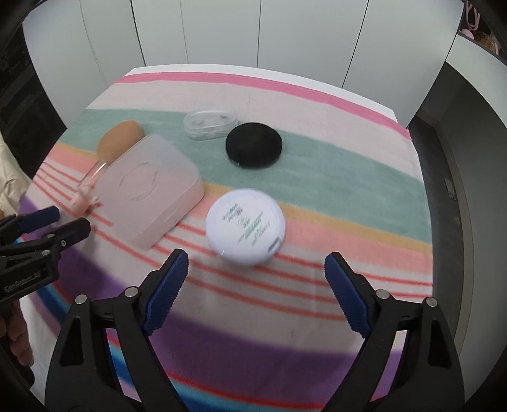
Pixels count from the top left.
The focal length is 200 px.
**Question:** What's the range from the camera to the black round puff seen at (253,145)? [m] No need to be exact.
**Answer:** approximately 0.18 metres

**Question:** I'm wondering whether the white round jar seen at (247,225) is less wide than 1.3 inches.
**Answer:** nope

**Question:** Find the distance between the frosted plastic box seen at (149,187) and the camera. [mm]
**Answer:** approximately 134 millimetres

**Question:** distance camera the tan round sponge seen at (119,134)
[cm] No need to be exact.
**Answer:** approximately 18 centimetres

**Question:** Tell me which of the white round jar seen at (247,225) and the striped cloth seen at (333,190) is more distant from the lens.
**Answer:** the striped cloth

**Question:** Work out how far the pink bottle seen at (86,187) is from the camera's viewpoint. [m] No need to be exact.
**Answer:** approximately 0.15 metres

